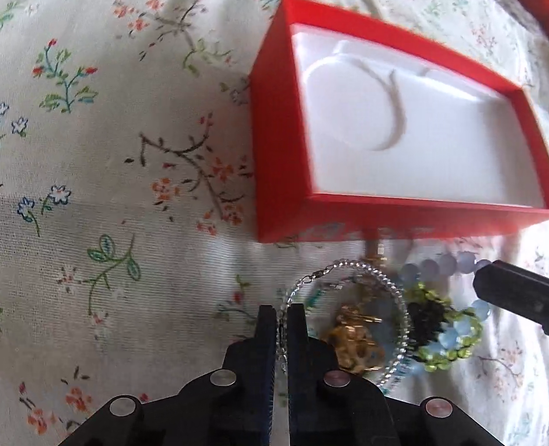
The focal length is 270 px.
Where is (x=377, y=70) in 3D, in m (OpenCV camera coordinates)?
(0.048, -0.072, 0.133)

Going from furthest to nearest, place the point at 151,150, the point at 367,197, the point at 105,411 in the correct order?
1. the point at 151,150
2. the point at 367,197
3. the point at 105,411

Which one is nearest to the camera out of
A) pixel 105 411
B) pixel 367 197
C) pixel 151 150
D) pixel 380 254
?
pixel 105 411

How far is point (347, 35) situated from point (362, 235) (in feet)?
0.310

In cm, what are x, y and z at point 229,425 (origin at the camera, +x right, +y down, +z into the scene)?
(-1.1, 4.8, 6.5)

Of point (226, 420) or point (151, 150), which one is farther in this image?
point (151, 150)

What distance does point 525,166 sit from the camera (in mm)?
149

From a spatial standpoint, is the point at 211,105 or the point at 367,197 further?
the point at 211,105

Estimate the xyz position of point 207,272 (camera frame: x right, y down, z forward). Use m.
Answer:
(-0.026, 0.019, 0.123)

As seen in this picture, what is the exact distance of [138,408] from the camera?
63 mm

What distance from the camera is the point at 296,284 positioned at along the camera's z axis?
135 millimetres

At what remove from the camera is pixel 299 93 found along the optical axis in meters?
0.096

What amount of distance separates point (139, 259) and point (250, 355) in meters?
0.056

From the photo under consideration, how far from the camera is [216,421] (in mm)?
65

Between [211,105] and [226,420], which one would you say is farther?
[211,105]

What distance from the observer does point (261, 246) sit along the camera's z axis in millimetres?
135

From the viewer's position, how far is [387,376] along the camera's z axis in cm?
12.3

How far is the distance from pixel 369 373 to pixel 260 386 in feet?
0.215

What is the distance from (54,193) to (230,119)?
0.086m

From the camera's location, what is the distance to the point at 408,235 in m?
0.147

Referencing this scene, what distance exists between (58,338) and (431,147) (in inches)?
6.72

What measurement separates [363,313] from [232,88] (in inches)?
4.87

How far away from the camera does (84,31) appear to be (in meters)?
0.125
